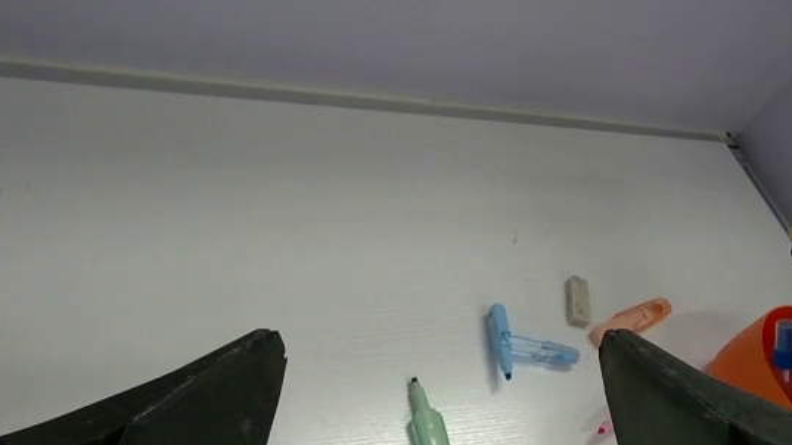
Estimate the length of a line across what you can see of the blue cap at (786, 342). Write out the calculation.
Real span ≈ 4.3 cm
Edge pixels: (786, 320), (786, 369)
Span in the image = 369 - 320 = 49 px
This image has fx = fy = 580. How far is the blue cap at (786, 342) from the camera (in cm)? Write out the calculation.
Distance from the camera = focal length * real span / span in the image = 580 * 4.3 / 49 = 50.9 cm
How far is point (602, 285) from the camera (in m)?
0.629
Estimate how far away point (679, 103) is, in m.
0.863
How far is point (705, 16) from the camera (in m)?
0.739
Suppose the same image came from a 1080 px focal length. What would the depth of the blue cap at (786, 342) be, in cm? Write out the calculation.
Distance from the camera = focal length * real span / span in the image = 1080 * 4.3 / 49 = 94.8 cm
